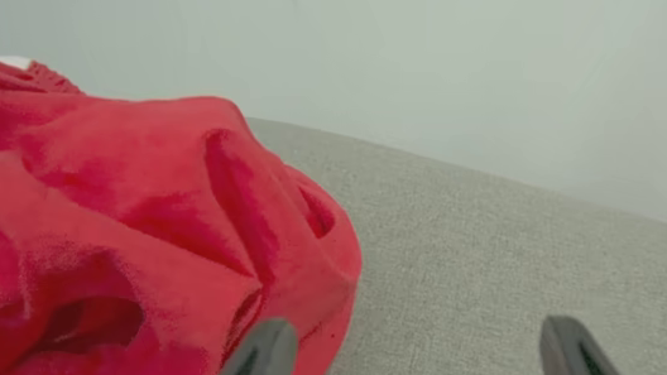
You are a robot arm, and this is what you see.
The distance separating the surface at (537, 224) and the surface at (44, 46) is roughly 598 mm.
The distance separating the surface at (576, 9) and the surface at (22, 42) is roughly 585 mm.
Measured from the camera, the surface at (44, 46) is 720 mm away.
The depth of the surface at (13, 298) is 138 mm.
